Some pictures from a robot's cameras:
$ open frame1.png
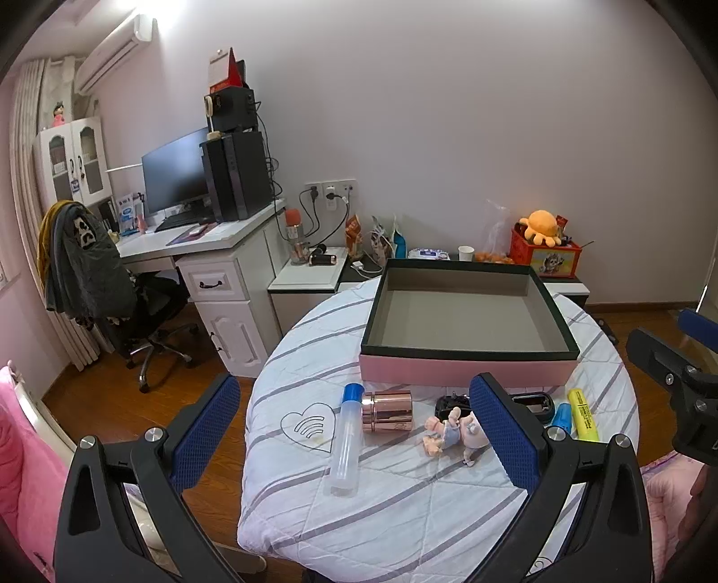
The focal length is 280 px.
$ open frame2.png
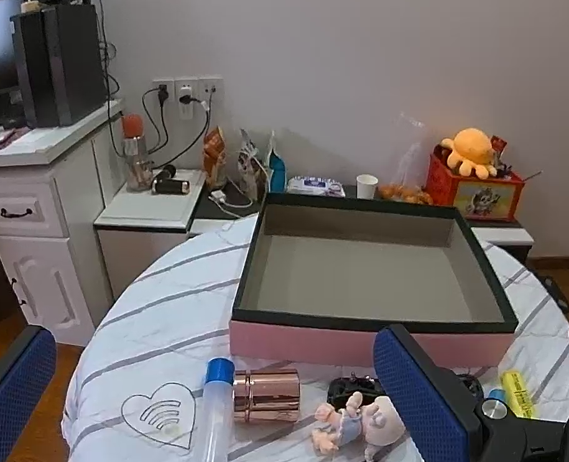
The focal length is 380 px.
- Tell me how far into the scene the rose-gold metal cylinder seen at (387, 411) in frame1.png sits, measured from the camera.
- 26.0 centimetres
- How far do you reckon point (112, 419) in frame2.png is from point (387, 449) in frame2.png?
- 23.0 centimetres
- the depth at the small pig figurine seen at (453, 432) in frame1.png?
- 23.6 centimetres
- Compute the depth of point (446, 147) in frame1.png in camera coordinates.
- 106.9 centimetres
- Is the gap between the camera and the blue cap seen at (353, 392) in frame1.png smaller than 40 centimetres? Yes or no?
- Yes
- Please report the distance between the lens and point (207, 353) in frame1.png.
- 146.4 centimetres
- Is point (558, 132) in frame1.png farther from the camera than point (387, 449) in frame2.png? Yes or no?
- Yes
